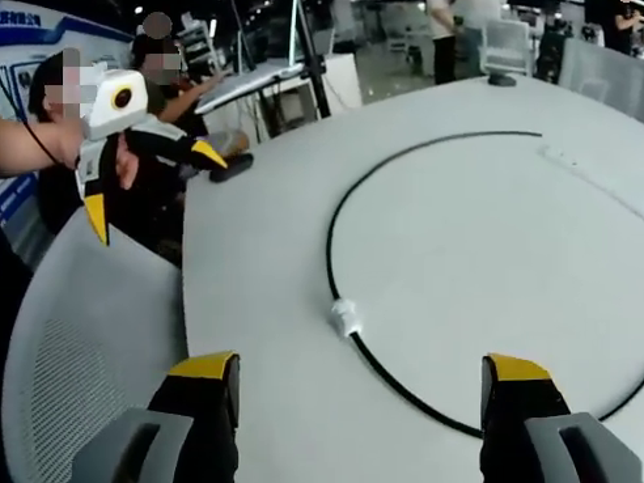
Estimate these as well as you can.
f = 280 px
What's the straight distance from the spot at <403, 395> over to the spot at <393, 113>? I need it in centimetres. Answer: 60 centimetres
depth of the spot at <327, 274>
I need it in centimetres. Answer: 28 centimetres
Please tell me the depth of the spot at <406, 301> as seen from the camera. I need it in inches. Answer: 9 inches
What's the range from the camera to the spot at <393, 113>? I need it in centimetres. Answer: 59 centimetres
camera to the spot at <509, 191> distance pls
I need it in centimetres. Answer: 30 centimetres
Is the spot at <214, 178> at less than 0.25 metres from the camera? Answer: no
